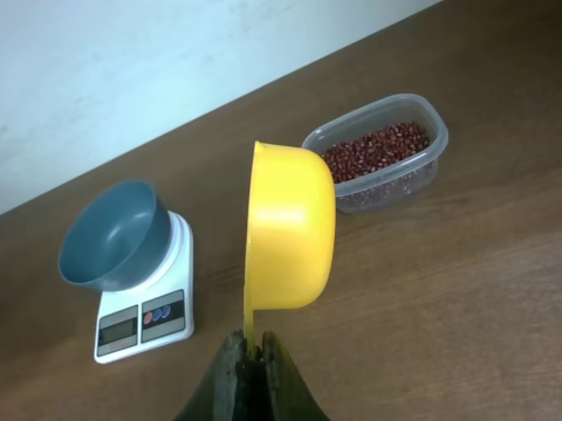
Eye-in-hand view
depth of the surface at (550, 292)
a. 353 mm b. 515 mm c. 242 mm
a.
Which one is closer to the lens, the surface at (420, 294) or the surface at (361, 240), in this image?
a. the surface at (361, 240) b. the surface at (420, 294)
b.
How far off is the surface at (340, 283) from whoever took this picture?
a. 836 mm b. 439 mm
b.
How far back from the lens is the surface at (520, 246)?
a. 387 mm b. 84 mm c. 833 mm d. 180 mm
a.
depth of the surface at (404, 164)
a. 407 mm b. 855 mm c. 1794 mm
a.
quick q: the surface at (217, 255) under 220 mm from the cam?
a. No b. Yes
a.
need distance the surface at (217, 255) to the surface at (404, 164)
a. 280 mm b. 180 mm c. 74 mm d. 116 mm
a.
